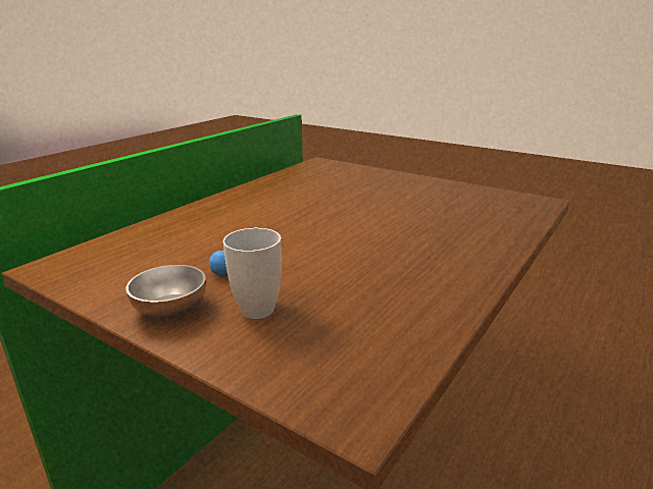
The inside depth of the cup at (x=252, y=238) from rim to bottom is 11.3 cm.
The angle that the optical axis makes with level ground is 25 deg.
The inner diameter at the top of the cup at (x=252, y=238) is 7.6 cm.
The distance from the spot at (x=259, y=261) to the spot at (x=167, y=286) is 19.9 cm.
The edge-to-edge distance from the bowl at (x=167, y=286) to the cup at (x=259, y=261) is 3.9 cm.
